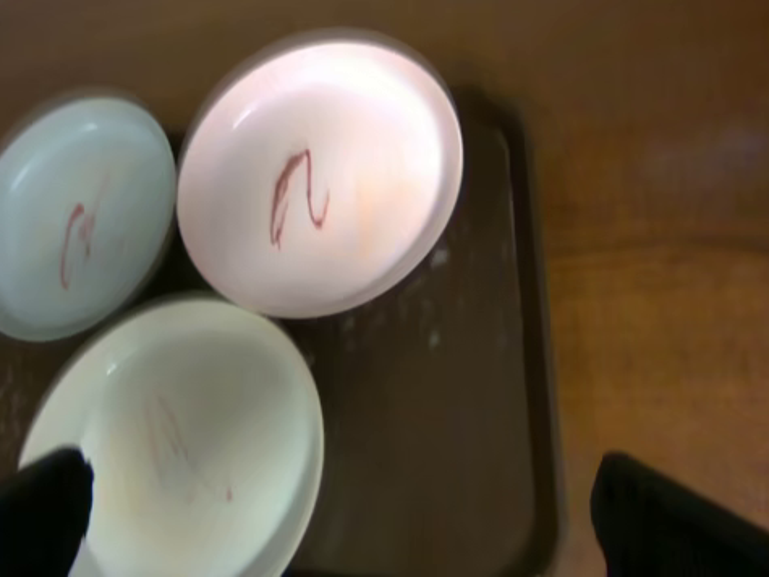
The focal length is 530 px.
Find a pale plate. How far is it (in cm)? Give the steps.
Location: (319, 180)
Edges: (180, 178), (460, 178)
Apparent size = 460 - 180 = 280 px
Actual size: about 18.4 cm
Distance from the camera = focal length * actual size / apparent size = 530 * 18.4 / 280 = 34.8 cm
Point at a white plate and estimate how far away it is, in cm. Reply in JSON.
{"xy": [183, 401], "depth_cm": 32.2}
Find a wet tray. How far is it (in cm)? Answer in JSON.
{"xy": [437, 496], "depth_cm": 26.4}
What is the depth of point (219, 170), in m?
0.361
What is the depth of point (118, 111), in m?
0.401
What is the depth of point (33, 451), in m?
0.309
